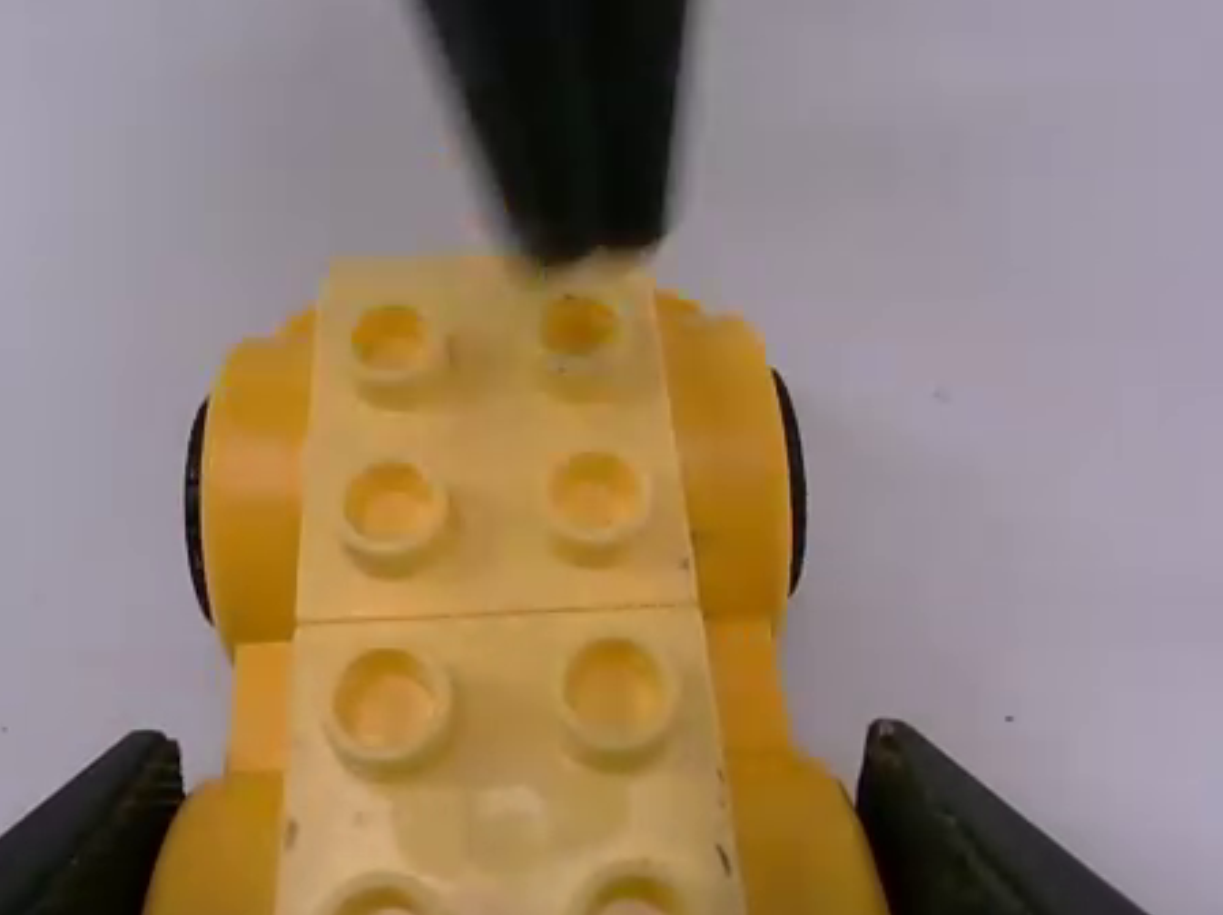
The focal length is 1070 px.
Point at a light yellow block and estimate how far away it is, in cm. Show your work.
Pixel: (513, 864)
Opposite edges: (284, 822), (728, 822)
Size in the image = 728 - 284 = 444 px
Actual size ≈ 3.1 cm
Depth = focal length * actual size / size in the image = 1070 * 3.1 / 444 = 7.5 cm
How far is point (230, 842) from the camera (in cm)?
8.0
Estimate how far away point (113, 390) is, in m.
0.145
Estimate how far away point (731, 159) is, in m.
0.167
